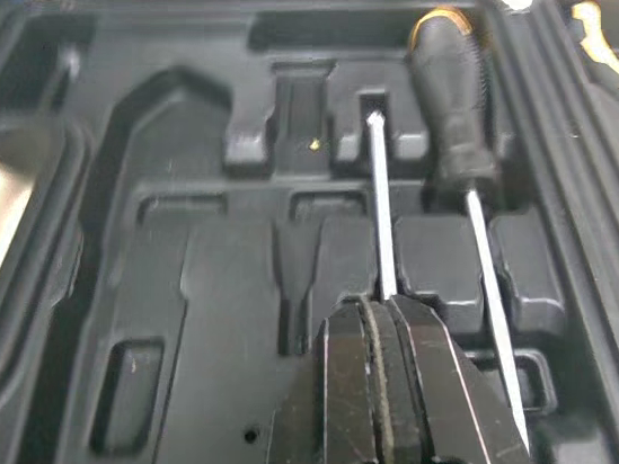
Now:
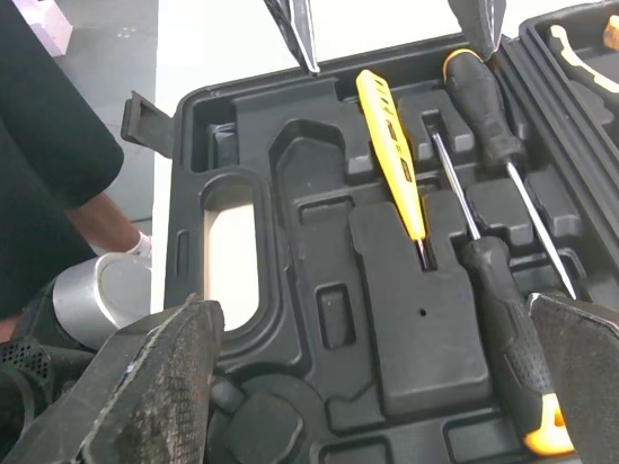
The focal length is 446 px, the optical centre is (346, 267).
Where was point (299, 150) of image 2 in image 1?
[176, 112]
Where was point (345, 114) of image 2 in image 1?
[248, 70]
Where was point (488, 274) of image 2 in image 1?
hidden
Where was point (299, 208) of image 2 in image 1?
[144, 201]
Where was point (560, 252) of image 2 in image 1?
[521, 353]
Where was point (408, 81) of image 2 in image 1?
[358, 43]
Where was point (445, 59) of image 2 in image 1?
[418, 20]
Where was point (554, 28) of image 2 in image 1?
[580, 7]
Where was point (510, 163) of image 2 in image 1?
[472, 192]
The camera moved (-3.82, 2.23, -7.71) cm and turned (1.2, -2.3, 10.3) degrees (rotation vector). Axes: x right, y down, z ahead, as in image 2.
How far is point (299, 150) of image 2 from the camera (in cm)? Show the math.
In image 1: (176, 112)
Lens distortion: small
Without the rotation = (176, 112) rotated by (-1.2, 2.3, -10.3) degrees = (174, 155)
Shift in x = 174 - 299 = -125 px
Pixels from centre = 174 - 346 = -172 px
Depth = (focal length * move right - pixels from centre * move ahead) / shift = (446 * (-3.82) - (-172) * (-7.71)) / (-125) = (-1703.72 - 1326.12) / (-125) = -3029.84 / (-125) = 24.2 cm
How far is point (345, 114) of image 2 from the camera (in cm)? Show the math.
In image 1: (248, 70)
Lens distortion: small
Without the rotation = (248, 70) rotated by (-1.2, 2.3, -10.3) degrees = (235, 101)
Shift in x = 235 - 345 = -110 px
Pixels from centre = 235 - 346 = -111 px
Depth = (focal length * move right - pixels from centre * move ahead) / shift = (446 * (-3.82) - (-111) * (-7.71)) / (-110) = (-1703.72 - 855.81) / (-110) = -2559.53 / (-110) = 23.3 cm
